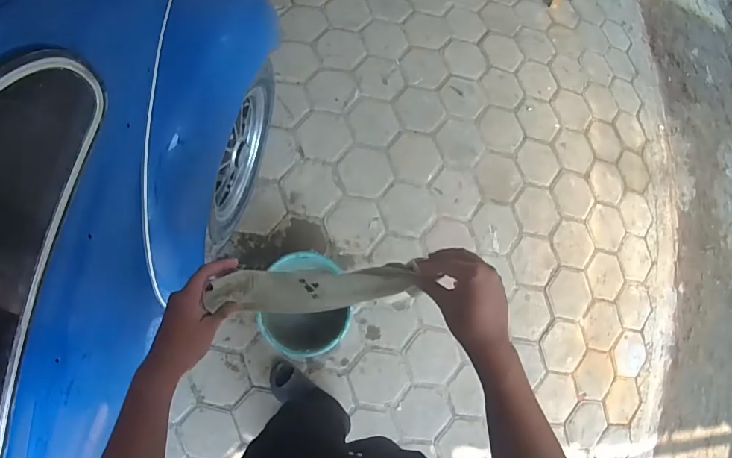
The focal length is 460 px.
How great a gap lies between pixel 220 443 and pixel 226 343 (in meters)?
0.349

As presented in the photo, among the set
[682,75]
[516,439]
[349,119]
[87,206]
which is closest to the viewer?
[516,439]

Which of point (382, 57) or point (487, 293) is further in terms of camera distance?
point (382, 57)

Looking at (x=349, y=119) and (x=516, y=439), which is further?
(x=349, y=119)

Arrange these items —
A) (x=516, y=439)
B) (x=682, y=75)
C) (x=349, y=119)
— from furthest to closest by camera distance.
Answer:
(x=682, y=75) > (x=349, y=119) > (x=516, y=439)

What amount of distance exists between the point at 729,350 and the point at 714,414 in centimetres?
33.8

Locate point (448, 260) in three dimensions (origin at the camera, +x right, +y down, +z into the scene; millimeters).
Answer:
(101, 39, 556)

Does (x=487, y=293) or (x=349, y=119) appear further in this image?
(x=349, y=119)

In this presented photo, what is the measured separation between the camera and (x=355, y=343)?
4.977 ft

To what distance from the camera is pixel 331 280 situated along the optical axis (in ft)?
1.870

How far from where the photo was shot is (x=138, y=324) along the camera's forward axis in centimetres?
89.0

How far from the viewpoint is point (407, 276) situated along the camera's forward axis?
57.5 cm

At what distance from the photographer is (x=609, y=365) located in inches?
63.85

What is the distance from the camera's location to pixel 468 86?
1.790 metres

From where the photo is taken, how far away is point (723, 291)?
1874 mm

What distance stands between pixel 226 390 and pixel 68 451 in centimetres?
78.6

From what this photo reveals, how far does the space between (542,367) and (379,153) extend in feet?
3.330

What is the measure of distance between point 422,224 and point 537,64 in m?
0.942

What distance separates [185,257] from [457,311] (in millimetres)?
677

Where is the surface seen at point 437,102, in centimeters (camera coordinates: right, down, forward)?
(28.5, -49.7, 175.2)

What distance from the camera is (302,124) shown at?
1.673 metres

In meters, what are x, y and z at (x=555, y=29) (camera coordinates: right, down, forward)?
(0.944, -0.979, 1.963)

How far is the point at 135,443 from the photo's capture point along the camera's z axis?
41.8 cm
